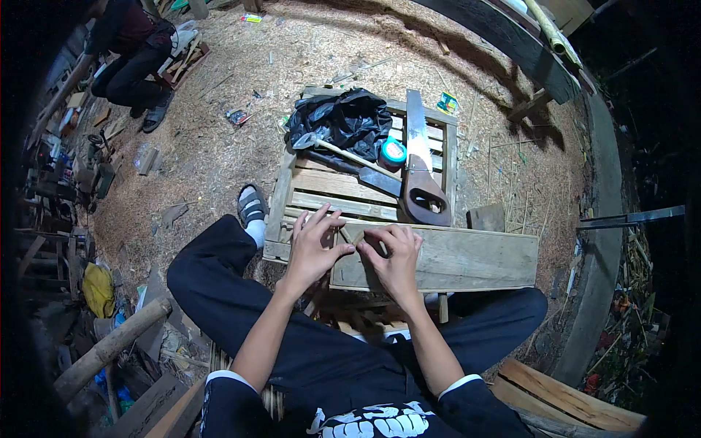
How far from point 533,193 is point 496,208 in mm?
379

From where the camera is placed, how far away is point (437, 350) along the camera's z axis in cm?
33.8

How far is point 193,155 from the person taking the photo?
786mm

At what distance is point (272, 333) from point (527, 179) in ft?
4.43

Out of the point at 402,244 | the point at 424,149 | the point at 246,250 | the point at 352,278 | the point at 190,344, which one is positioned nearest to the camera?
the point at 402,244

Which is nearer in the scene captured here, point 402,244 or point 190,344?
point 402,244

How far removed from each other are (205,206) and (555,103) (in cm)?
247.7

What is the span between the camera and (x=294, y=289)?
1.136 ft

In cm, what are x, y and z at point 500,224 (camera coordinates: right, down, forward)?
(64.9, -0.6, 88.5)

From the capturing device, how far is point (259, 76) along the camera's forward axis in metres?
0.83

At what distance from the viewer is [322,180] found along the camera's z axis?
470 millimetres

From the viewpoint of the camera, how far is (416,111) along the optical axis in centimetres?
47.5

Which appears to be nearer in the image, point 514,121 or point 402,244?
point 402,244

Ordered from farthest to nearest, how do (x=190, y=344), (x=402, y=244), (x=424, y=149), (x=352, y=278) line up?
(x=190, y=344)
(x=424, y=149)
(x=352, y=278)
(x=402, y=244)

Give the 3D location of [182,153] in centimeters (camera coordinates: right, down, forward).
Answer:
(-82.6, -33.7, 77.3)

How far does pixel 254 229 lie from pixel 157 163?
0.73 metres

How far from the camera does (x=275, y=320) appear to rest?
12.75 inches

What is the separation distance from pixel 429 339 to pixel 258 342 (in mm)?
287

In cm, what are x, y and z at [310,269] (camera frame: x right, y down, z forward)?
(-7.9, 7.2, 35.7)

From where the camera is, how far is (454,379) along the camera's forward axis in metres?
0.32

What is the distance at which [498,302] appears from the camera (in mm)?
501

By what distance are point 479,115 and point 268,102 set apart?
3.416ft
